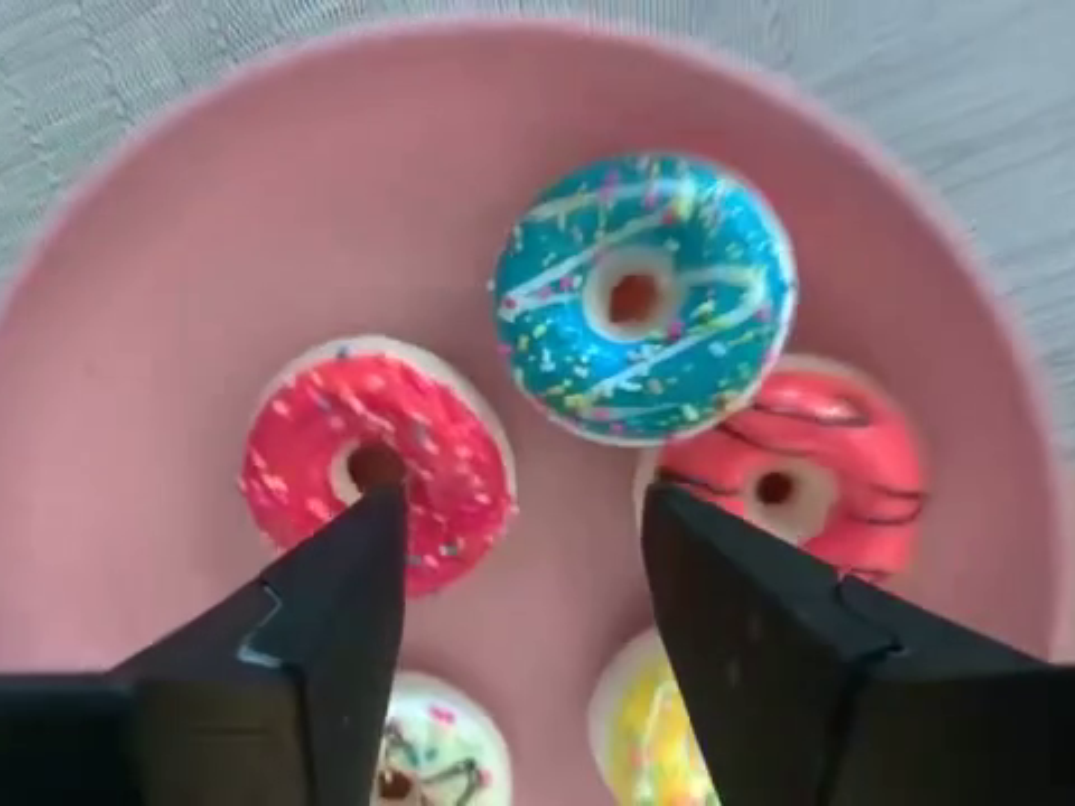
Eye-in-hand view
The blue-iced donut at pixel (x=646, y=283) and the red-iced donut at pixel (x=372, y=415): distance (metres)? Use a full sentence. Between the blue-iced donut at pixel (x=646, y=283) and the red-iced donut at pixel (x=372, y=415), the distance is 0.050 metres.
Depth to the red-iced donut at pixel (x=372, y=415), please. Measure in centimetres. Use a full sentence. In this image, the depth of the red-iced donut at pixel (x=372, y=415) is roughly 12.5 centimetres.
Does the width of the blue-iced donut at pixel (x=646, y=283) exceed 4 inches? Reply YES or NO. NO
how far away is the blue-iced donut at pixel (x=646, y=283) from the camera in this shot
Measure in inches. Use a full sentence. Relative to the camera, the blue-iced donut at pixel (x=646, y=283) sits at a depth of 4.6 inches.
